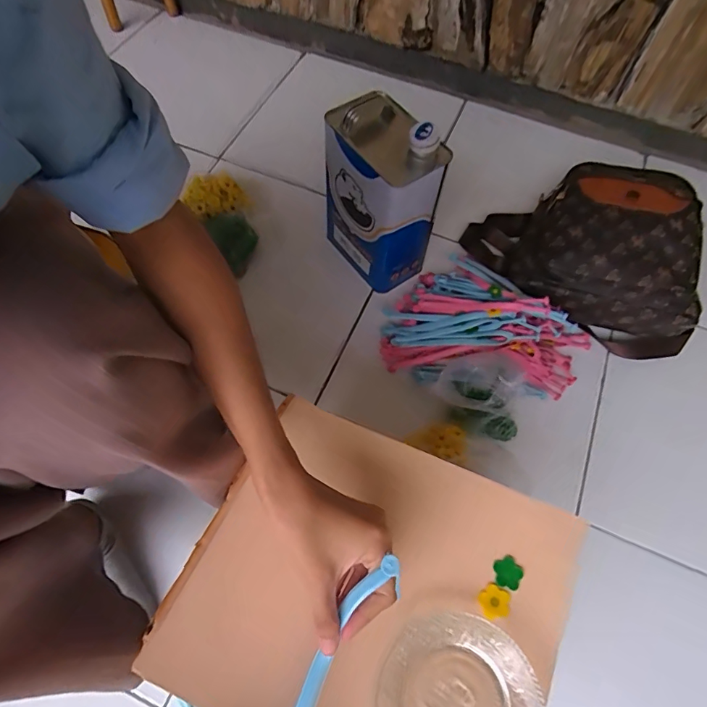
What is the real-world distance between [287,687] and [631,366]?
653 millimetres

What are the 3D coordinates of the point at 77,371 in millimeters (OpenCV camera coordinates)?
(-143, 10, 234)

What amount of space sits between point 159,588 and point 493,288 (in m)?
0.590

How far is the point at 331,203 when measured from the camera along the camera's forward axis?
728 mm

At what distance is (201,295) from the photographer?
0.317 meters

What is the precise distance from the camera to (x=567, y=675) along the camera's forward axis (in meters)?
0.570

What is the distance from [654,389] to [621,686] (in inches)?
16.02

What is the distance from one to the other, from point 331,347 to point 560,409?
44.0 centimetres

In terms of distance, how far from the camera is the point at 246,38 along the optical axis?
103.7 cm

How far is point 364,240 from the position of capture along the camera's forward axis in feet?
2.284

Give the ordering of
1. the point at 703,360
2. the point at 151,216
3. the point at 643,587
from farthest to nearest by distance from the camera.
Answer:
the point at 703,360
the point at 643,587
the point at 151,216

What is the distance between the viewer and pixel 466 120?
3.207ft

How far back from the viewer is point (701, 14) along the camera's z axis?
72.9 centimetres

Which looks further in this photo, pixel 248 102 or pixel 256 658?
pixel 248 102

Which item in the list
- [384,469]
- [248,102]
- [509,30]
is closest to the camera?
[384,469]

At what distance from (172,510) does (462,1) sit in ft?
3.254

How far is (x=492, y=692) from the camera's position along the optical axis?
0.324 m

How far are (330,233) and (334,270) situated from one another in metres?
0.109

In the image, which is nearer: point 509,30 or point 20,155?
point 20,155

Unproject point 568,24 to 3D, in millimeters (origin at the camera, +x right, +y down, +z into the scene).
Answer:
(382, -584, 801)

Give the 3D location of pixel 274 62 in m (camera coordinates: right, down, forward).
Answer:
(-0.185, -0.678, 1.052)

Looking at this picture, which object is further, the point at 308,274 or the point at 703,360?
the point at 308,274

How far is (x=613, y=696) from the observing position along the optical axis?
560mm
